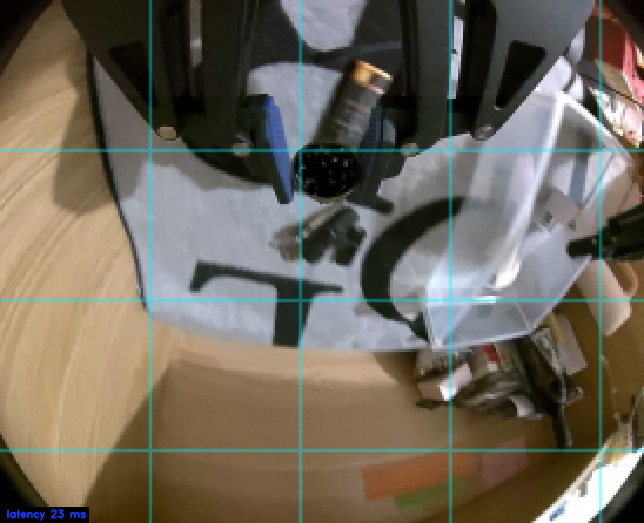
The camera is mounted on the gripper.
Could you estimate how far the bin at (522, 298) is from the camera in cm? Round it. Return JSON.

{"value_cm": 26}

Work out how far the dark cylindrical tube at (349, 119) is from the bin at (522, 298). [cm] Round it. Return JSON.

{"value_cm": 31}

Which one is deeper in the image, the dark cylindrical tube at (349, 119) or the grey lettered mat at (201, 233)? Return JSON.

{"value": "grey lettered mat"}

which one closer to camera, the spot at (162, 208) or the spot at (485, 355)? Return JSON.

{"value": "spot at (162, 208)"}

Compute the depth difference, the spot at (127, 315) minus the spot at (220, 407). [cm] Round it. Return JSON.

{"value_cm": -9}

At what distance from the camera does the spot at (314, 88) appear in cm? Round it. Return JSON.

{"value_cm": 13}

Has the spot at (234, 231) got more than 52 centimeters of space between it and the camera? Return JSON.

{"value": false}

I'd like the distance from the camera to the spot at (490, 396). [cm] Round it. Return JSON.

{"value_cm": 29}

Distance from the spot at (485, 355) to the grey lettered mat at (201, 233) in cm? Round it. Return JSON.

{"value_cm": 45}

